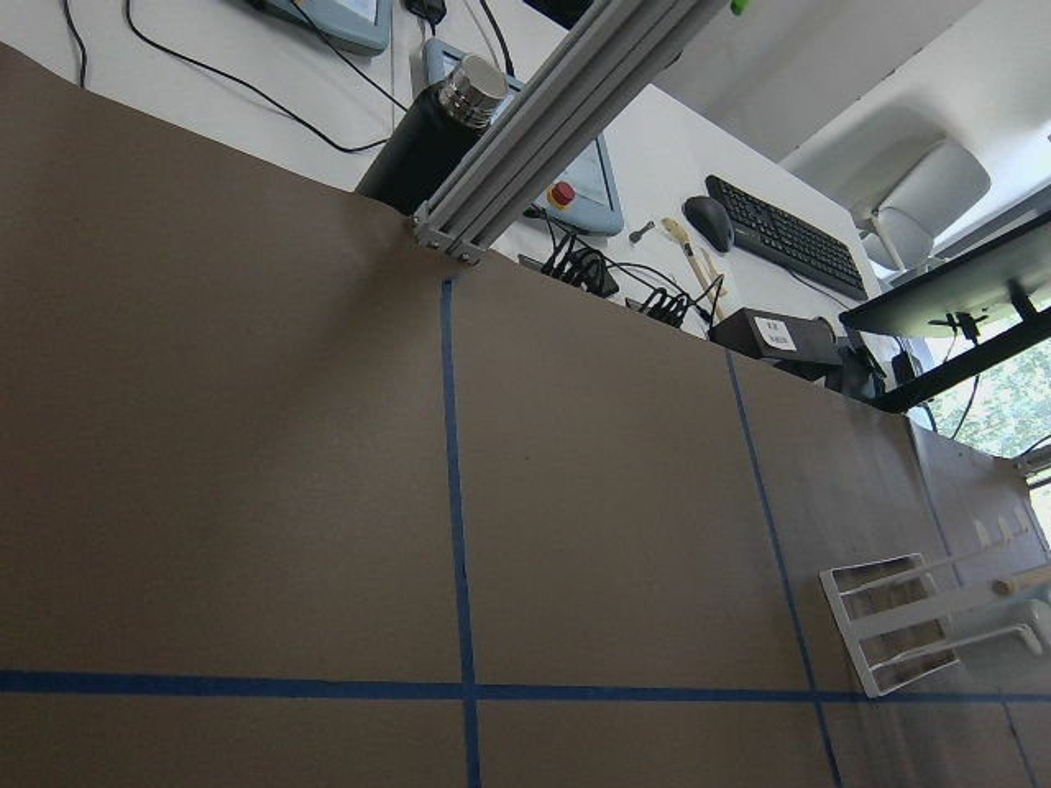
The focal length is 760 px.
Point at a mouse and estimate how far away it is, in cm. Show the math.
Location: (702, 212)
Endpoints: (690, 198), (733, 241)
Size in pixels = sqrt((733 - 690)^2 + (241 - 198)^2) = 61 px
True size: about 10.1 cm
Depth = focal length * true size / size in pixels = 760 * 10.1 / 61 = 125.8 cm
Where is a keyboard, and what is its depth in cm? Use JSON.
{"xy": [767, 230], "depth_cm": 138.2}
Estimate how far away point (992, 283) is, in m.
1.071
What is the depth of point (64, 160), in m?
0.503
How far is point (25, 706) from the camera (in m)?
0.361
